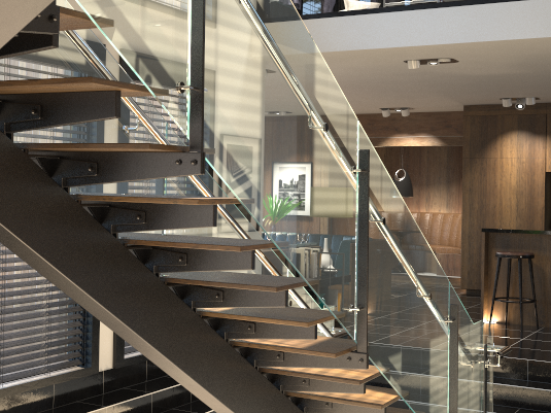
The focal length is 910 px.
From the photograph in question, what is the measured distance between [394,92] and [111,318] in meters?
8.69

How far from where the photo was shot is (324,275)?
3.98m

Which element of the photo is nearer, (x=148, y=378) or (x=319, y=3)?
(x=148, y=378)

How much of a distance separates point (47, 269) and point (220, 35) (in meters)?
1.03

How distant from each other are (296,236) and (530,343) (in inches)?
226

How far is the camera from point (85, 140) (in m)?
4.19

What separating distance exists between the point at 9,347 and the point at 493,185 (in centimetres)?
850

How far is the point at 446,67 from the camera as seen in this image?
9423 millimetres

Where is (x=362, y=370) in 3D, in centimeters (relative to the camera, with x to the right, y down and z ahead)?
(43, 82, 465)

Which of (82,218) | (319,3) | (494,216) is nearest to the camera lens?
(82,218)

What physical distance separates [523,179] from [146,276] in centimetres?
1009

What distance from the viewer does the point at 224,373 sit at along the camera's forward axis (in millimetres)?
4252

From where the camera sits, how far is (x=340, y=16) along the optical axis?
842cm

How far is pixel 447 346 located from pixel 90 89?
346 centimetres

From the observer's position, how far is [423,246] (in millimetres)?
5153

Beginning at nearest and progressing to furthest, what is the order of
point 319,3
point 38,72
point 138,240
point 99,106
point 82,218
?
point 99,106, point 82,218, point 138,240, point 38,72, point 319,3

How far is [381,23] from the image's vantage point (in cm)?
824

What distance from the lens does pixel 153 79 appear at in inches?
111

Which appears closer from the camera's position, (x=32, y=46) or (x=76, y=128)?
(x=32, y=46)

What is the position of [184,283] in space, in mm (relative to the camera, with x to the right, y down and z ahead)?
(-379, 323, 3810)

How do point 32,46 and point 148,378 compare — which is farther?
point 148,378

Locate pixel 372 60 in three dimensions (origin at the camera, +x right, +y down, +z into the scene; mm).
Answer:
(944, -1433, 8978)

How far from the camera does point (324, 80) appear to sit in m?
3.95
